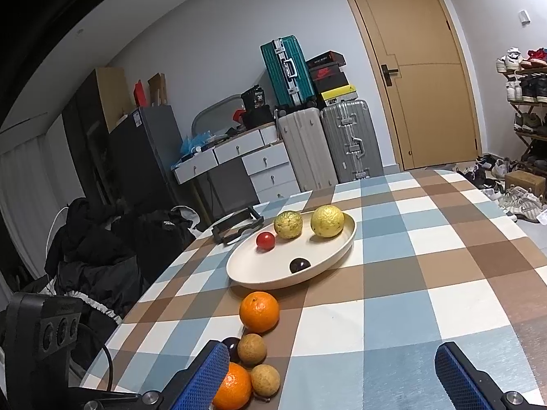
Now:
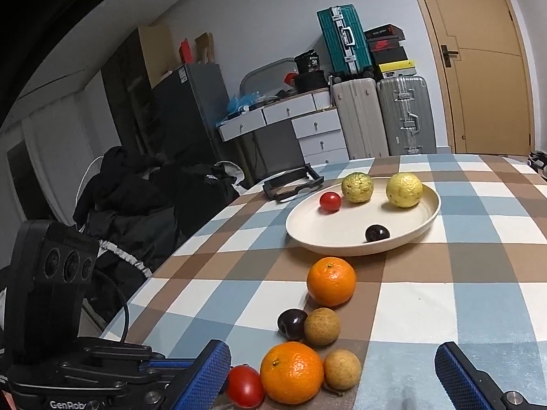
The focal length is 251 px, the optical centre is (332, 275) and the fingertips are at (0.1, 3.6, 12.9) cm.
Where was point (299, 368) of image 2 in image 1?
[230, 382]
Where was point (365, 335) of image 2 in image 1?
[287, 352]
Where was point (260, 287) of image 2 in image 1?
[209, 323]
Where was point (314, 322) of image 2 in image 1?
[242, 346]
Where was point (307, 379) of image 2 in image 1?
[235, 388]
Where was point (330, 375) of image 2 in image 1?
[254, 384]
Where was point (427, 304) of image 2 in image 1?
[339, 321]
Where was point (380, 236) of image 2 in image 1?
[301, 268]
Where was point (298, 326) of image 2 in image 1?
[233, 350]
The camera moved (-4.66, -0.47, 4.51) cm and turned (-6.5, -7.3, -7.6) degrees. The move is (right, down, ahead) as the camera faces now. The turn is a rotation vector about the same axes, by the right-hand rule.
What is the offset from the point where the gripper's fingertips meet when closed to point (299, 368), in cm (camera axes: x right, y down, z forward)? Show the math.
In image 1: (230, 382)
Lens distortion: too large to triangulate
Estimated depth ~ 14.4 cm
Right of the camera ~ -2.0 cm
Down from the camera ~ 5.6 cm
From the fingertips = (right, down, depth) - fingertips = (-2.0, 5.6, 14.4) - (0.1, 3.6, 12.9) = (-2.1, 2.0, 1.5) cm
Would closing now pinch that exact spot? no
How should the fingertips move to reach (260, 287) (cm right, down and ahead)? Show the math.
In image 1: (209, 323)
Lens distortion: too large to triangulate
Estimated depth ~ 27.6 cm
Right of the camera ~ -8.1 cm
Down from the camera ~ 1.4 cm
From the fingertips = (right, down, depth) - fingertips = (-8.1, 1.4, 27.6) - (0.1, 3.6, 12.9) = (-8.2, -2.2, 14.7) cm
Would closing now pinch that exact spot? no
